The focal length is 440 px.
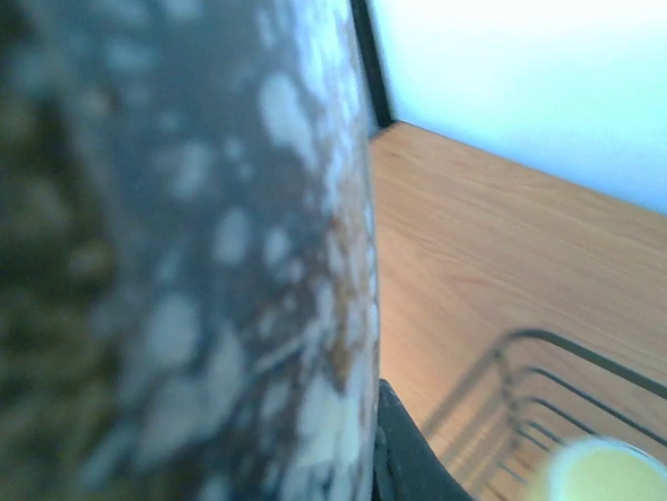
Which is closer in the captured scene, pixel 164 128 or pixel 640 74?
pixel 164 128

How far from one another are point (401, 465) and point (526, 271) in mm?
442

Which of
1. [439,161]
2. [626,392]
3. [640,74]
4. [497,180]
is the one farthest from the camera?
[439,161]

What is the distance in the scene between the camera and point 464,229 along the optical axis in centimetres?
53.4

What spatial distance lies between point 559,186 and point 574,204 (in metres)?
0.04

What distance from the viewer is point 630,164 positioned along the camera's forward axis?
1.557ft

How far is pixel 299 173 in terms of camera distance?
0.209 feet

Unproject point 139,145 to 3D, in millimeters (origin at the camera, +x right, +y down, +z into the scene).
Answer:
(-21, -11, 47)

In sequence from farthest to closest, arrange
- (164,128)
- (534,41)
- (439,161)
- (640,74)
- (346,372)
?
(439,161)
(534,41)
(640,74)
(346,372)
(164,128)

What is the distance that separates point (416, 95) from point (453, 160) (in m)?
0.14

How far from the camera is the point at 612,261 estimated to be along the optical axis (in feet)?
1.45

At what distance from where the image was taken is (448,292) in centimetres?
47.3

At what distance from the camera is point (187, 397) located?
5.0 centimetres

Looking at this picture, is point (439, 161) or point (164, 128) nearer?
point (164, 128)

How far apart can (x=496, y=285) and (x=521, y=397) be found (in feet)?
0.41

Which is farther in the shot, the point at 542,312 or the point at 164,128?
the point at 542,312

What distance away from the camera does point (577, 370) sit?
0.38m

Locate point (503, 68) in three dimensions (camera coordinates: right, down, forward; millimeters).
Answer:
(206, -221, 535)

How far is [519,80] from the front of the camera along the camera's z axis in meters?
0.53

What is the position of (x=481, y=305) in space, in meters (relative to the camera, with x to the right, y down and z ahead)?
(0.148, 0.056, 0.449)

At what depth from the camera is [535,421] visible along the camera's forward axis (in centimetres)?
35.6

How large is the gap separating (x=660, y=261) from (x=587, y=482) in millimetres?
307

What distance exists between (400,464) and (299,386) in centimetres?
1.9
